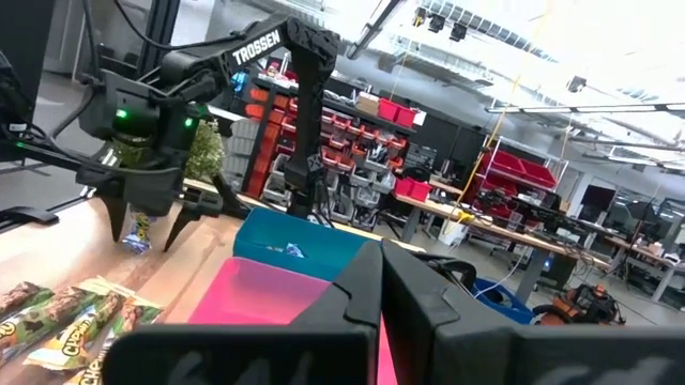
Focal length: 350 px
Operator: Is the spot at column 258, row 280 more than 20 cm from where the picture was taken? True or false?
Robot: True
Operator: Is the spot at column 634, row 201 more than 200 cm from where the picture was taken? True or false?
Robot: True
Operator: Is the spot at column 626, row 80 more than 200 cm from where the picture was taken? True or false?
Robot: True
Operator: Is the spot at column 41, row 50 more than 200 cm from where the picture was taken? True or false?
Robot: True
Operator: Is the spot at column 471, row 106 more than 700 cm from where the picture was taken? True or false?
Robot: False
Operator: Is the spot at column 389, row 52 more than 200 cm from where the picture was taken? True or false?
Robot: True
